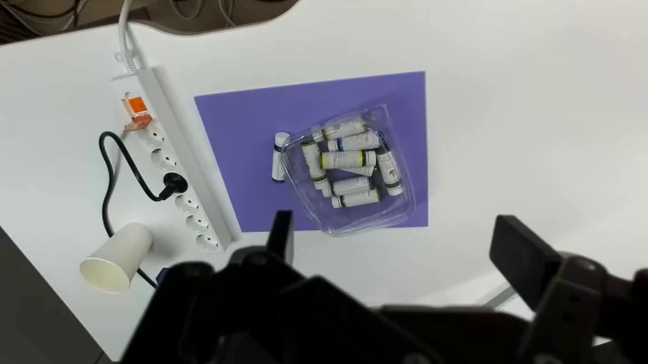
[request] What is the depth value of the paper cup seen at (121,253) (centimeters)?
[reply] The range from the camera to the paper cup seen at (121,253) is 65.1cm.
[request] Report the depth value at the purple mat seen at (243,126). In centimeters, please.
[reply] The photo places the purple mat seen at (243,126) at a depth of 56.3cm.
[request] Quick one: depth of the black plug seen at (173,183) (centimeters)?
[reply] The z-distance from the camera to the black plug seen at (173,183) is 59.3cm.
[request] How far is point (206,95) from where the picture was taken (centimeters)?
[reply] The photo places point (206,95) at a depth of 54.3cm.
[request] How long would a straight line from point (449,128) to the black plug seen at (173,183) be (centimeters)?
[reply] The segment joining point (449,128) and the black plug seen at (173,183) has a length of 43.0cm.
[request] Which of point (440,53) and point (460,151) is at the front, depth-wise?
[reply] Comparing point (440,53) with point (460,151), the nearer to the camera is point (440,53).
